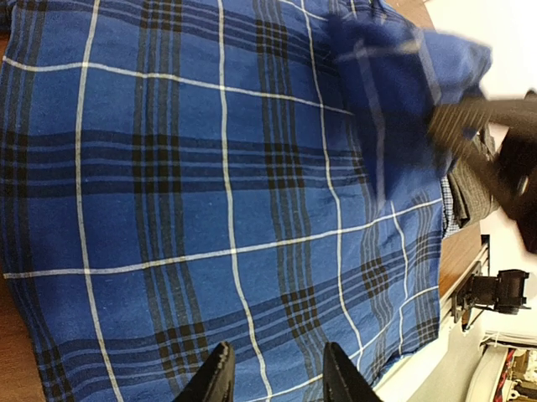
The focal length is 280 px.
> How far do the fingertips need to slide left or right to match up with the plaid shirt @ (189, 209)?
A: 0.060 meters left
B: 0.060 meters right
A: 0.060 meters left
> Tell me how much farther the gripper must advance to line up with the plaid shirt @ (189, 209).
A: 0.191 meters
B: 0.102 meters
B: 0.102 meters
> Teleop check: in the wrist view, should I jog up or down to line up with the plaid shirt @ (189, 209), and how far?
0.012 meters up
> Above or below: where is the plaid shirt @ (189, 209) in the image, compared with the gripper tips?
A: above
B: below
A: above
